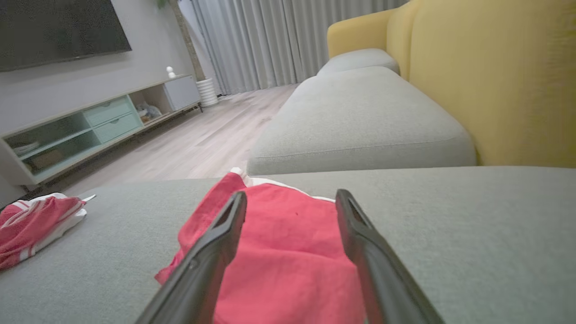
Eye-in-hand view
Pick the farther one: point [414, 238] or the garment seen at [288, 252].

Of the pair point [414, 238] and the garment seen at [288, 252], the one farther out is point [414, 238].

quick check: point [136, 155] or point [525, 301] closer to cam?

Of the two, point [136, 155] and point [525, 301], the one nearest the camera is point [525, 301].

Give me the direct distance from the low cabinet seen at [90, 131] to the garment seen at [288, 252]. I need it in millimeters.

Straight-line distance, the low cabinet seen at [90, 131] to the garment seen at [288, 252]: 2382 millimeters.

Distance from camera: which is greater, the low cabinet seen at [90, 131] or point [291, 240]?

Of the low cabinet seen at [90, 131] and point [291, 240], the one sitting further away is the low cabinet seen at [90, 131].

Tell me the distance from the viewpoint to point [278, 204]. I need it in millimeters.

Point [278, 204] appears at a camera distance of 216 millimeters.

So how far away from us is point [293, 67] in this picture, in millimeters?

Measured from the camera, point [293, 67] is 3427 millimeters away.

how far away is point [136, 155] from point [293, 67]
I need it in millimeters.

The distance from point [293, 67] to point [136, 155] is 2553 millimeters.

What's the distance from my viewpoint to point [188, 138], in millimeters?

Point [188, 138] lies at roughly 2112 millimeters from the camera.

